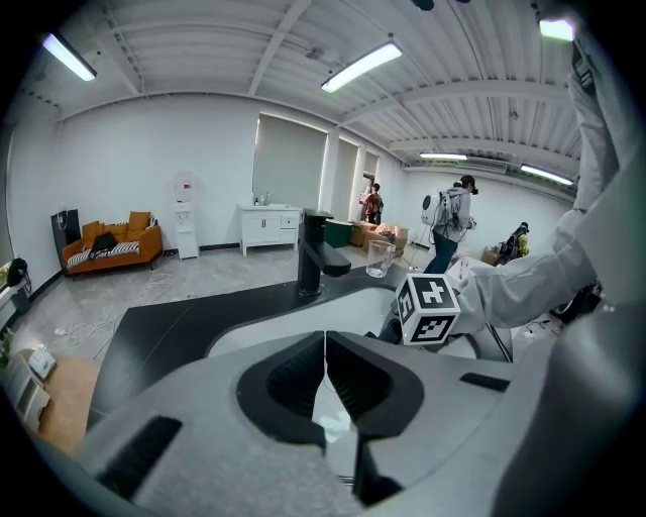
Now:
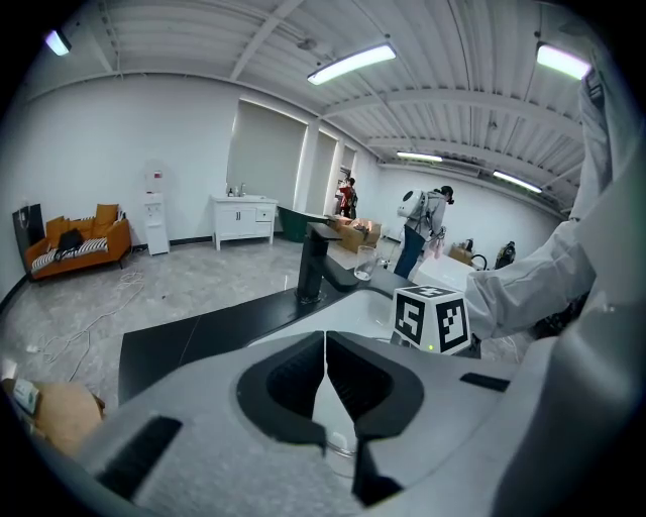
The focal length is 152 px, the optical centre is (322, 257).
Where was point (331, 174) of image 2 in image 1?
[354, 180]
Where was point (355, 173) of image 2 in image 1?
[379, 178]
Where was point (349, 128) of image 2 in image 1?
[369, 134]
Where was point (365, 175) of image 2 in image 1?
[390, 180]
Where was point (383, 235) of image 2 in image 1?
[410, 241]
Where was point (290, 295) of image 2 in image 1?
[290, 287]
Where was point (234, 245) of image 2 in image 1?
[260, 252]
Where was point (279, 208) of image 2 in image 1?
[303, 216]
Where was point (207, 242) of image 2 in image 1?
[235, 248]
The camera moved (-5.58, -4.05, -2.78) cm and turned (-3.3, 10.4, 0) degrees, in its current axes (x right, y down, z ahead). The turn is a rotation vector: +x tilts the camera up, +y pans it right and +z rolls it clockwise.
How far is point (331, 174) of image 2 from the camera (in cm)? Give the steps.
Same point in image 1: (354, 180)
Lens distortion: too large to triangulate
Depth ~ 363.8 cm
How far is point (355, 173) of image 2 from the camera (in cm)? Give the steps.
Same point in image 1: (379, 178)
Lens distortion: too large to triangulate
Depth ~ 402.6 cm
